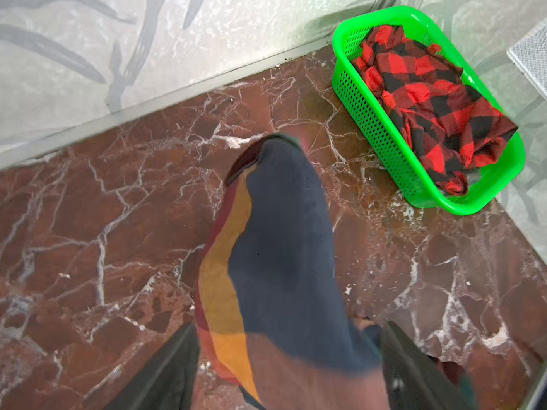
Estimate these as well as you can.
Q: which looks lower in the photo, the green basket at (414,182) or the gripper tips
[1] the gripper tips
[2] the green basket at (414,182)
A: [1]
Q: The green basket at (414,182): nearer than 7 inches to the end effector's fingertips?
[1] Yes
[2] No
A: [2]
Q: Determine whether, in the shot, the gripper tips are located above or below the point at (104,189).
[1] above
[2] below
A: [2]
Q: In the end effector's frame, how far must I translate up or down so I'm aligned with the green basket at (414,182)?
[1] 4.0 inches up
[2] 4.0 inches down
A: [2]
